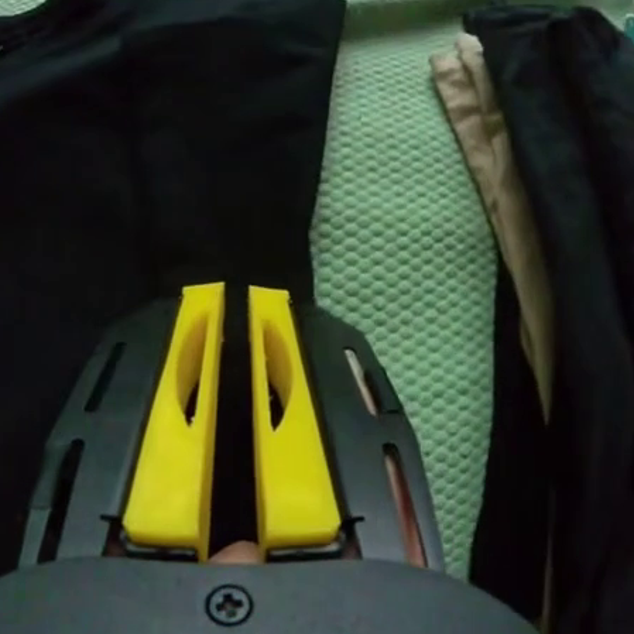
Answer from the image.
Using depth, how far is pixel (x=530, y=122) from pixel (x=113, y=37)?
A. 23.8 cm B. 13.5 cm
A
pixel (x=420, y=174) vs pixel (x=548, y=273), which is further away
A. pixel (x=420, y=174) B. pixel (x=548, y=273)
A
please estimate depth for pixel (x=113, y=37)
A. 37.0 cm B. 75.6 cm C. 154.5 cm D. 18.1 cm
D
What is the depth value of pixel (x=524, y=55)?
A. 23.9 cm B. 16.6 cm
B
Between pixel (x=325, y=88) and pixel (x=530, y=122), what's closest to the camera?
A. pixel (x=325, y=88) B. pixel (x=530, y=122)
B
Please tell me the depth of pixel (x=590, y=315) as seen from the camera.
A. 20.7 cm B. 14.0 cm
B
